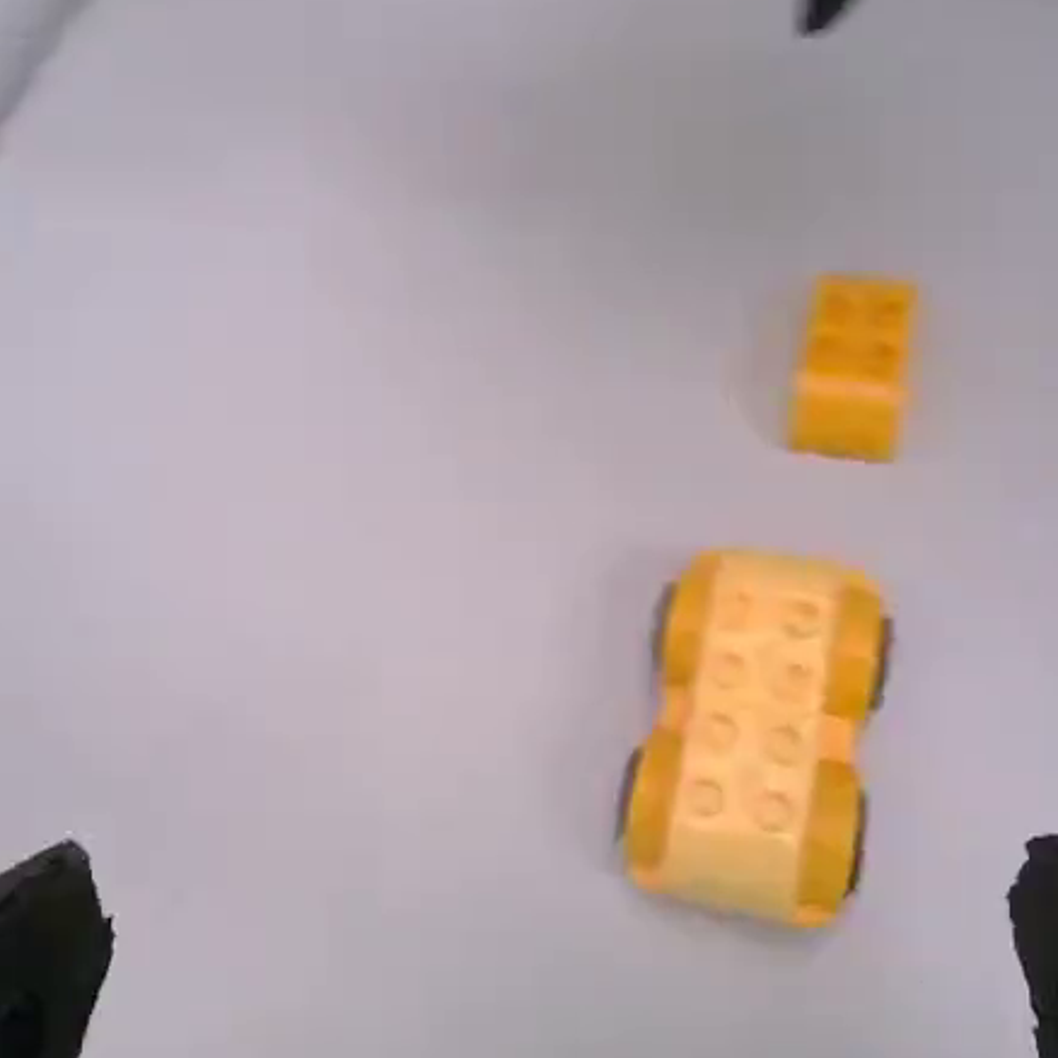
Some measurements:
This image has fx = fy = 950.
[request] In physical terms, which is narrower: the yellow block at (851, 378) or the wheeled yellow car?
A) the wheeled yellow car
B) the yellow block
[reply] B)
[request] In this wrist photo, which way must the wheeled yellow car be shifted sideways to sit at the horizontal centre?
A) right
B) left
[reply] B)
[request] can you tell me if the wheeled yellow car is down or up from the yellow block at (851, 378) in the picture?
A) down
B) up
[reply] A)
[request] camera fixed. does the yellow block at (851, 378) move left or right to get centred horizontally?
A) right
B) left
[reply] B)
